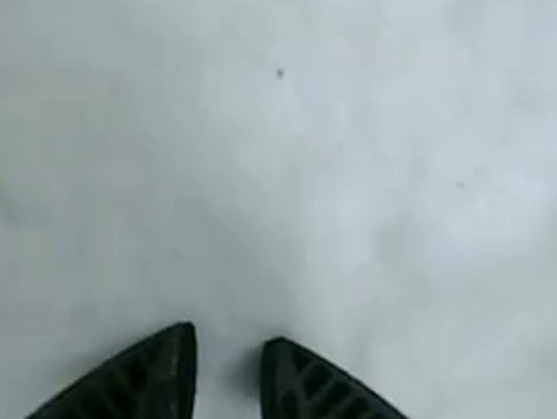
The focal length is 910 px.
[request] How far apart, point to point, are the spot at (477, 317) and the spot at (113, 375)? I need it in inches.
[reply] It's about 2.1 in.
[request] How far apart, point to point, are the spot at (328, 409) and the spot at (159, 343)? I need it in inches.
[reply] It's about 1.0 in.
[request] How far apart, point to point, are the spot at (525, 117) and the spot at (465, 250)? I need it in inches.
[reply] It's about 0.8 in.
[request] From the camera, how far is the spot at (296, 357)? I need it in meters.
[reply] Around 0.126 m.
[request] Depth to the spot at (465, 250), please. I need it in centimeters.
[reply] Looks like 12.9 cm.
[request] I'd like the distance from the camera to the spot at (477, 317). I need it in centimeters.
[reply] That's 13.2 cm.
